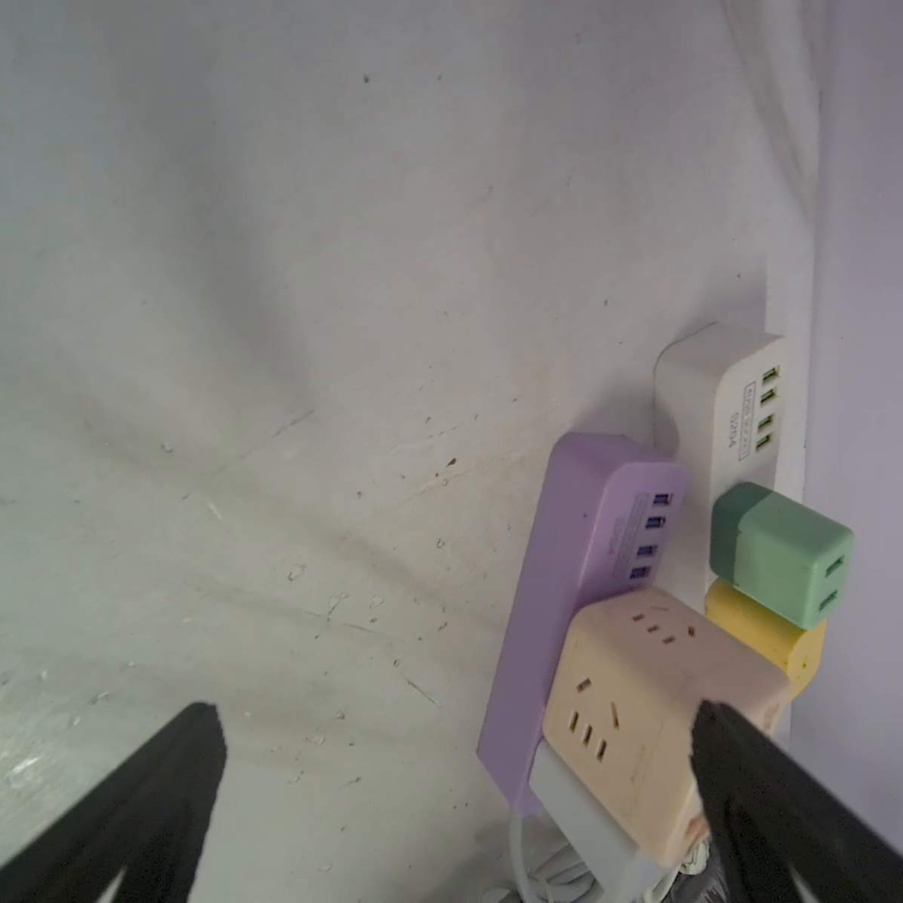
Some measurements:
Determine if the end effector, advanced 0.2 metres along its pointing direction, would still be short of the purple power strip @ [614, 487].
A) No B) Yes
A) No
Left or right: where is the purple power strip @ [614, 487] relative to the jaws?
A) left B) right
B) right
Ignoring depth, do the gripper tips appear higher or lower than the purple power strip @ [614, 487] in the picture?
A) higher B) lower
B) lower
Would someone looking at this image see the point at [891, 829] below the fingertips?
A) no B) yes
B) yes
